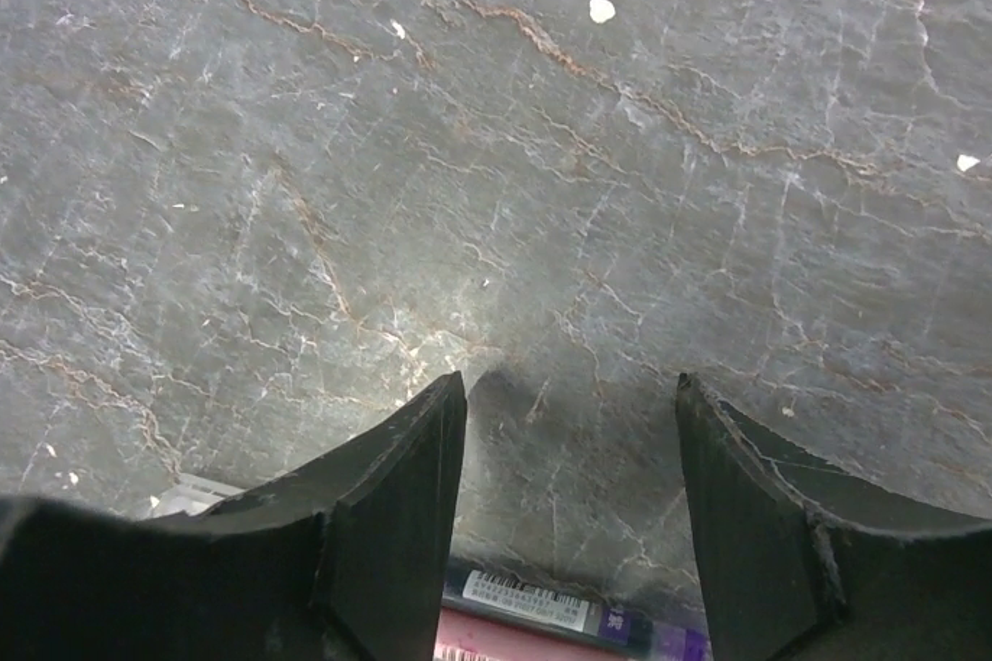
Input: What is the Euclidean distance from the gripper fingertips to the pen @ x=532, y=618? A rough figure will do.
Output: around 0.06 meters
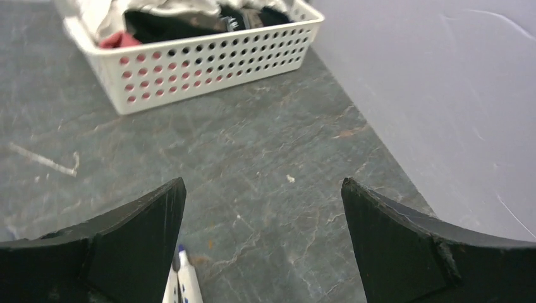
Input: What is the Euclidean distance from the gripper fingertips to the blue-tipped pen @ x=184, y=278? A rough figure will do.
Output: around 0.11 meters
